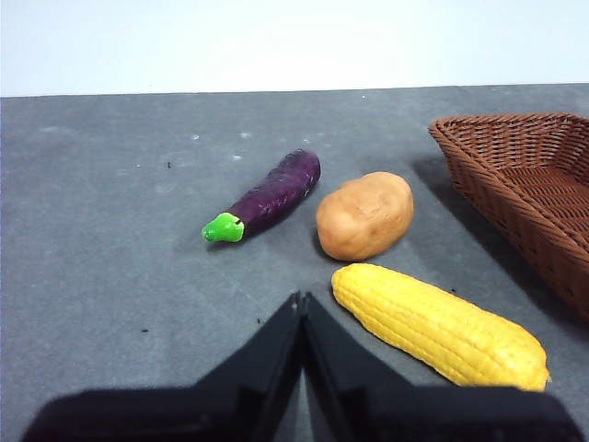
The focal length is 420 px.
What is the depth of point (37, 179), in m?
0.434
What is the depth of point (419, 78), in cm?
77.5
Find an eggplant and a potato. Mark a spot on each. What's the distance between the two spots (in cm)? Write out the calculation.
Eggplant: at (268, 195), depth ≈ 36.2 cm
Potato: at (364, 214), depth ≈ 31.1 cm
Offset in the image plane ≈ 7.8 cm
Depth offset = 36.2 - 31.1 = 5.1 cm
Straight-line distance = sqrt(offset in the image plane^2 + depth offset^2) = sqrt(7.8^2 + 5.1^2) = 9.3 cm
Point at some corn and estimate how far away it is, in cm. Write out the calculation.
Location: (437, 324)
Edges: (332, 282), (546, 381)
Size in pixels = sqrt((546 - 332)^2 + (381 - 282)^2) = 236 px
Physical size ≈ 13.2 cm
Distance = focal length * physical size / size in pixels = 420 * 13.2 / 236 = 23.5 cm
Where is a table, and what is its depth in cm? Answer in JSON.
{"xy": [111, 258], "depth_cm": 33.1}
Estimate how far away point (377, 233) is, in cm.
31.6
